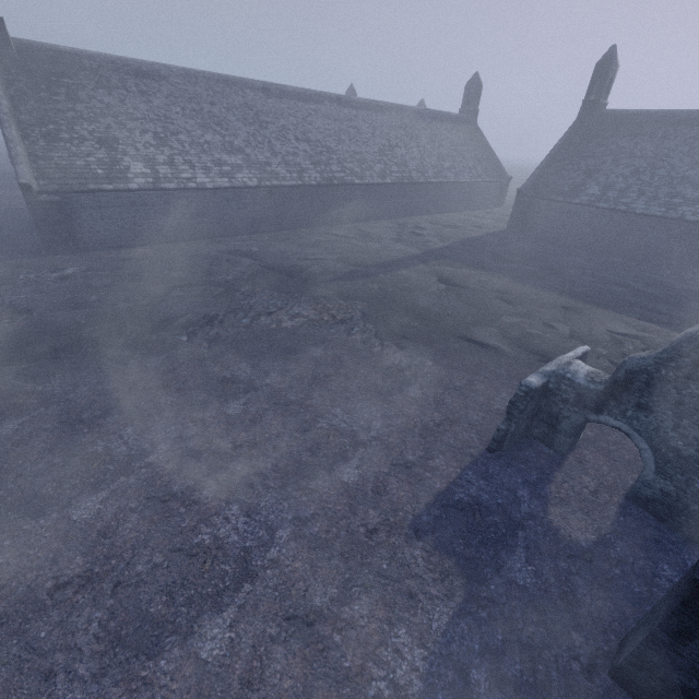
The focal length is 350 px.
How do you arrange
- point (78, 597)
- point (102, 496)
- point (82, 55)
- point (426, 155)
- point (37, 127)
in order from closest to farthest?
point (78, 597)
point (102, 496)
point (37, 127)
point (82, 55)
point (426, 155)

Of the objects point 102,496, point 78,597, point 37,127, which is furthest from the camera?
point 37,127

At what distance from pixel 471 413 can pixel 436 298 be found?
303 inches

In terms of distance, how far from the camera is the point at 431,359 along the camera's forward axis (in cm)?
1110

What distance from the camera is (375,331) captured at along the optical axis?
41.0ft

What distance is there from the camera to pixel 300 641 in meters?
4.70

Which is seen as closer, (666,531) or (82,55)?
(666,531)

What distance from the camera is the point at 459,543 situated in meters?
6.02

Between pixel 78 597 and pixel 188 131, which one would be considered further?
pixel 188 131

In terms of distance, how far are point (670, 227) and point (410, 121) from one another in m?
24.1

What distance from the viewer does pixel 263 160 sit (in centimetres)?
2347

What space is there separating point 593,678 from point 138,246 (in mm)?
23280

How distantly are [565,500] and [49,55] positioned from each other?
1171 inches

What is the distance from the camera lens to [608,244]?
2531 cm

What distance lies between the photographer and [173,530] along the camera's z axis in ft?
19.3

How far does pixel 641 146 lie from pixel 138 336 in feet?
113

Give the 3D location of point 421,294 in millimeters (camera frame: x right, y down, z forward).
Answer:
(3254, -2509, 15898)

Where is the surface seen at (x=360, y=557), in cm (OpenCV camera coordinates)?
(19, 340, 570)

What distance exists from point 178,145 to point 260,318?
589 inches

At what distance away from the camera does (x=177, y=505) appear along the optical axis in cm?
629

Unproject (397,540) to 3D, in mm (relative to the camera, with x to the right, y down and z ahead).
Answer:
(815, 3268, 5992)

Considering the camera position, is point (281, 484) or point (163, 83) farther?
point (163, 83)

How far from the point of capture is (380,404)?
905 centimetres
